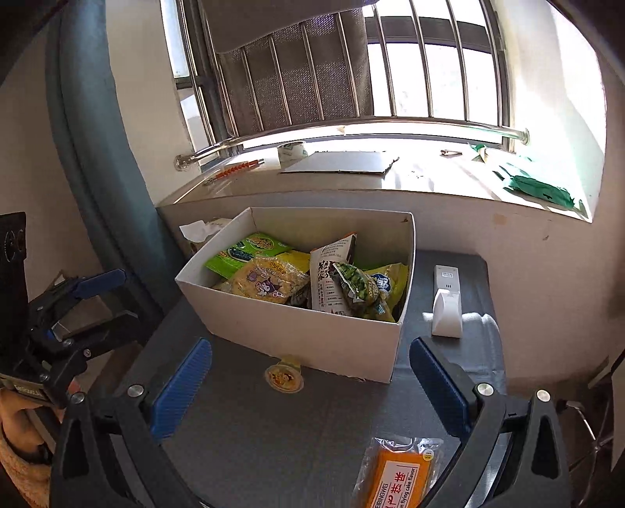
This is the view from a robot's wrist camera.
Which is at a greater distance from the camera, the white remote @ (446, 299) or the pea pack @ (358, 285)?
The white remote.
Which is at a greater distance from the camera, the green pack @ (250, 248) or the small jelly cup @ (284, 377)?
The green pack.
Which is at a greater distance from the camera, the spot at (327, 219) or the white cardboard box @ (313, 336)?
The spot at (327, 219).
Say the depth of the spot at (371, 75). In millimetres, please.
583 millimetres.
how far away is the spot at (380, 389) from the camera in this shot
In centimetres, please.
25.2 centimetres.
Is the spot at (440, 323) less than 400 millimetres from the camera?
Yes.
